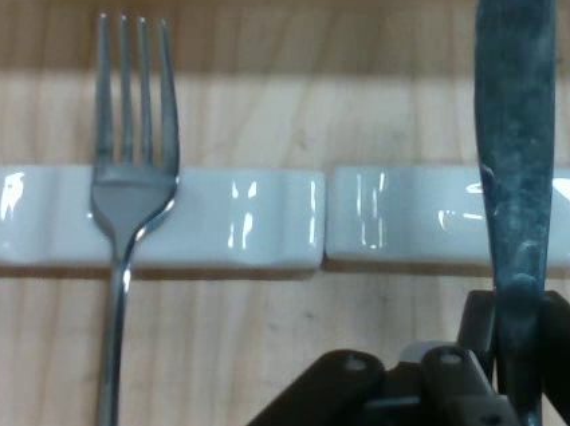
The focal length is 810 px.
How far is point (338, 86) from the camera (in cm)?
29.1
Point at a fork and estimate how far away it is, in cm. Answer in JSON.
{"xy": [132, 192], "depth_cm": 26.2}
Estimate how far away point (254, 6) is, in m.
0.30
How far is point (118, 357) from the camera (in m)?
0.26
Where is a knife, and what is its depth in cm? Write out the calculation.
Position in the image: (517, 15)
Edges: (479, 154), (553, 155)
Size in pixels = √((553 - 479)² + (155 - 154)²) = 74 px
Physical size ≈ 1.6 cm
Depth = focal length · physical size / size in pixels = 810 · 1.6 / 74 = 17.5 cm
